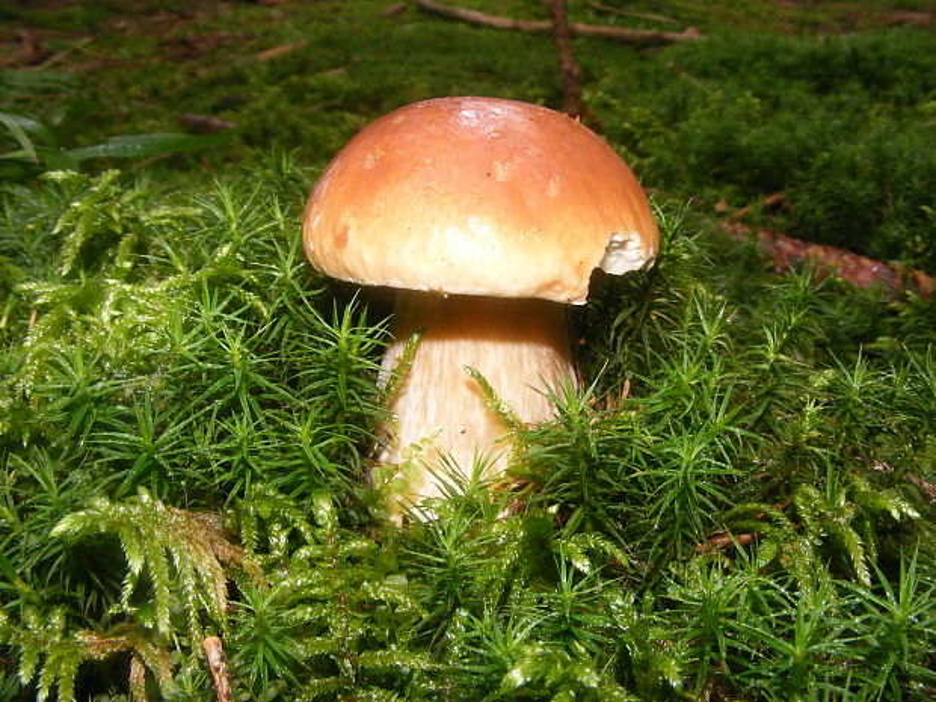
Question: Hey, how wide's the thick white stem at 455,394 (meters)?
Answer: 0.04 meters

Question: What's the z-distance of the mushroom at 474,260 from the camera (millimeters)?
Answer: 161 millimeters

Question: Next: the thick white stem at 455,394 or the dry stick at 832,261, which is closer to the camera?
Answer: the thick white stem

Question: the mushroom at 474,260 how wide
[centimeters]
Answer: 9 centimeters

